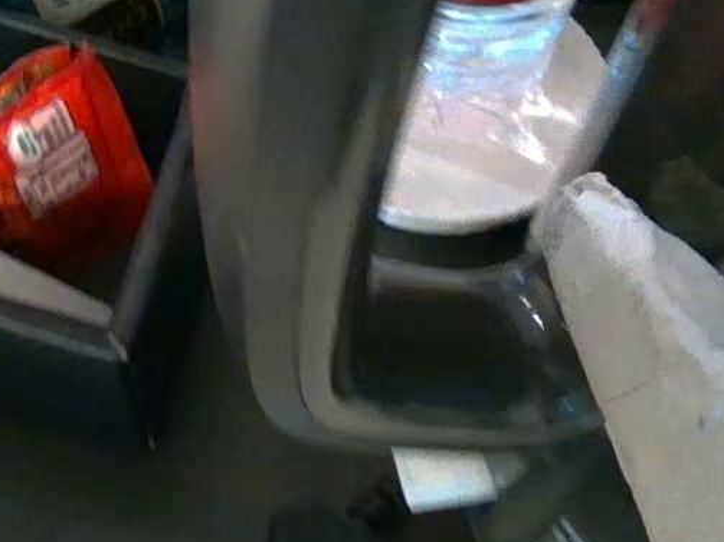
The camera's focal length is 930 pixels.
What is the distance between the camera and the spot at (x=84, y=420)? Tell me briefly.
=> Somewhere near 21.5 centimetres.
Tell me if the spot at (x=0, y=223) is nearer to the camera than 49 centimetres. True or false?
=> True
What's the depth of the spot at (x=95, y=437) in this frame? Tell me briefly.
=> The depth is 22.0 centimetres.
